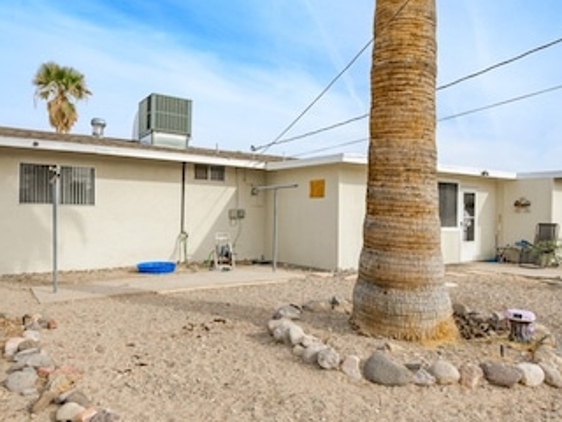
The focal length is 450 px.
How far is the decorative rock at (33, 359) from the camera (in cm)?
428.1
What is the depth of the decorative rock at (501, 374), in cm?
406.2
